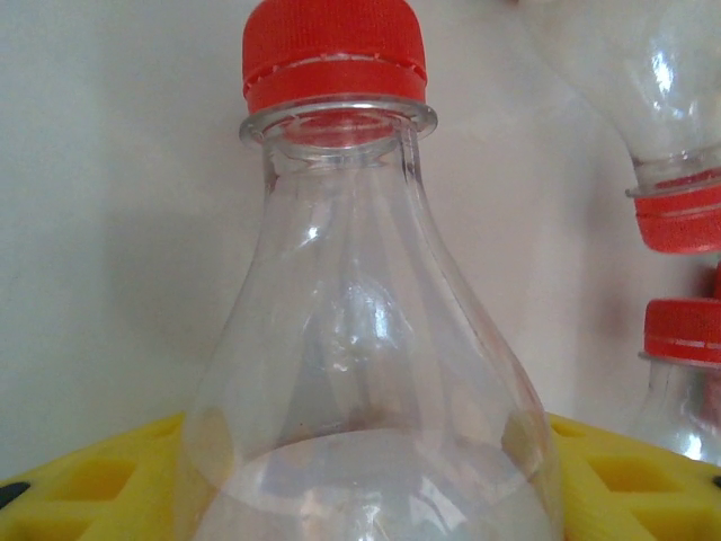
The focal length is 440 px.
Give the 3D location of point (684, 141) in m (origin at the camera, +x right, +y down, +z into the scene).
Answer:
(0.083, -0.033, 0.113)

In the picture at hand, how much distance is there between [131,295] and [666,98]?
133 millimetres

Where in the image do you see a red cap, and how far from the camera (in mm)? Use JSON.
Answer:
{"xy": [335, 51], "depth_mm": 65}

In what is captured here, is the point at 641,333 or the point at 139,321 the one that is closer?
the point at 139,321

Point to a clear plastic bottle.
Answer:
[338, 282]

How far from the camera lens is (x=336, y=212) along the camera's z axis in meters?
0.065

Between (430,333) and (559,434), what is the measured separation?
0.114 ft

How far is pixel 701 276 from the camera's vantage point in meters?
0.177

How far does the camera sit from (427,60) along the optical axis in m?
0.118

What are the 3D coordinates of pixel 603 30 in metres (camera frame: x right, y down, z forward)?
(0.059, -0.058, 0.107)

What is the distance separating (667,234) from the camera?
0.396 ft

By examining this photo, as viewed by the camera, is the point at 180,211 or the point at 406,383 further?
the point at 180,211

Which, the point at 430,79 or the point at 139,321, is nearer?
the point at 139,321

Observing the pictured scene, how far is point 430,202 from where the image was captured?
120mm

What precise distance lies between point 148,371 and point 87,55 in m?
0.064

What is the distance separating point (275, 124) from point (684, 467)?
81mm

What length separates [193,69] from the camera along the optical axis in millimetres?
93

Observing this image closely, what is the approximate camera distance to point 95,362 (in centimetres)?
8.7

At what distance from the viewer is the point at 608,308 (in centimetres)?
15.3
